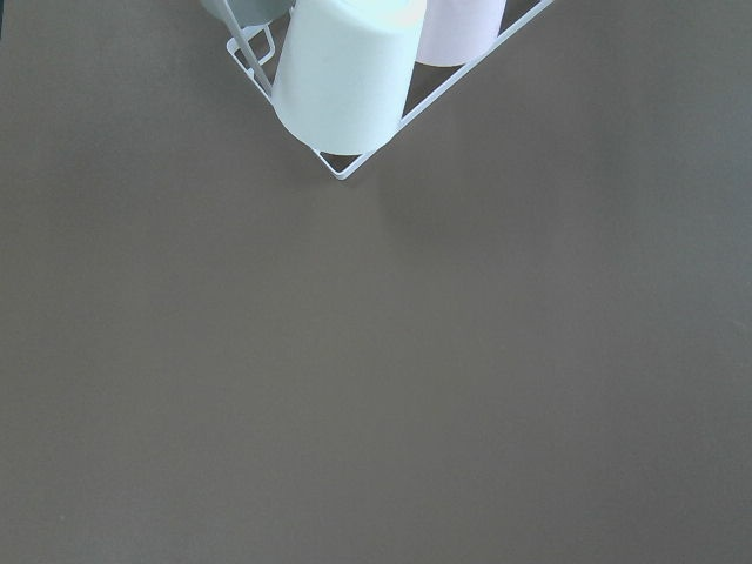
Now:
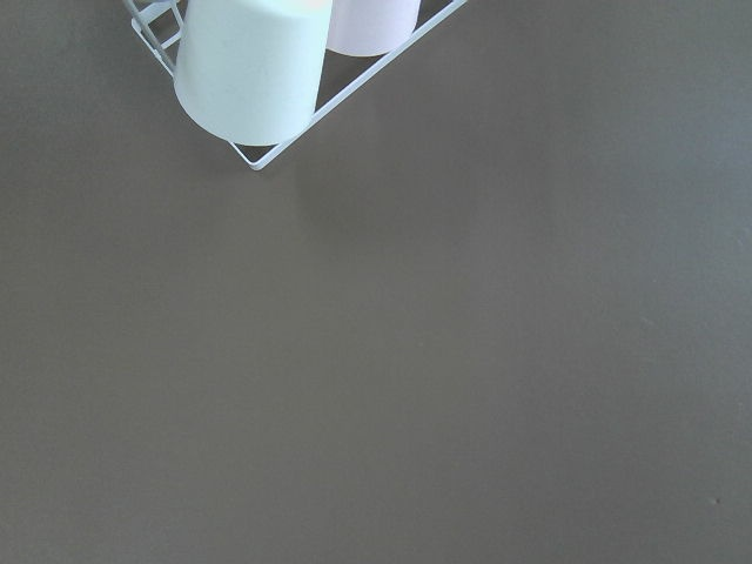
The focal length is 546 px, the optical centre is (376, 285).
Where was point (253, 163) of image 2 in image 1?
[338, 173]
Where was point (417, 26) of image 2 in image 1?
[499, 33]
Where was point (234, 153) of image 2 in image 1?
[320, 163]
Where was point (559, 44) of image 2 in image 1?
[641, 45]
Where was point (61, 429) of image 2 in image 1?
[163, 425]
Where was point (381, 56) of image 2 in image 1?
[462, 65]
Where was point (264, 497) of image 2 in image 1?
[351, 495]
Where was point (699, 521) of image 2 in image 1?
out of view
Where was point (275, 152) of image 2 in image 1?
[359, 161]
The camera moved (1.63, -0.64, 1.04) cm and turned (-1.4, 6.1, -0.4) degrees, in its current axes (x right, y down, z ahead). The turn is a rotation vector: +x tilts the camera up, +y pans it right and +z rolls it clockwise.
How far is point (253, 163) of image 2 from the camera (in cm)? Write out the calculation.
Same point in image 1: (338, 173)
Lens distortion: small
Without the rotation = (338, 173) rotated by (1.4, -6.1, 0.4) degrees = (279, 157)
Disparity in x = 279 − 253 = 26 px
Pixels from centre = 279 − 376 = -97 px
Depth = (focal length × move right − pixels from centre × move ahead) ÷ disparity = (546 × 1.63 − (-97) × 1.04) ÷ 26 = (889.98 − (-100.88)) ÷ 26 = 990.86 ÷ 26 = 38.1 cm
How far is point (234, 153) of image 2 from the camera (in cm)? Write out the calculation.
Same point in image 1: (320, 163)
Lens distortion: small
Without the rotation = (320, 163) rotated by (1.4, -6.1, 0.4) degrees = (261, 146)
Disparity in x = 261 − 234 = 27 px
Pixels from centre = 261 − 376 = -115 px
Depth = (focal length × move right − pixels from centre × move ahead) ÷ disparity = (546 × 1.63 − (-115) × 1.04) ÷ 27 = (889.98 − (-119.6)) ÷ 27 = 1009.58 ÷ 27 = 37.4 cm
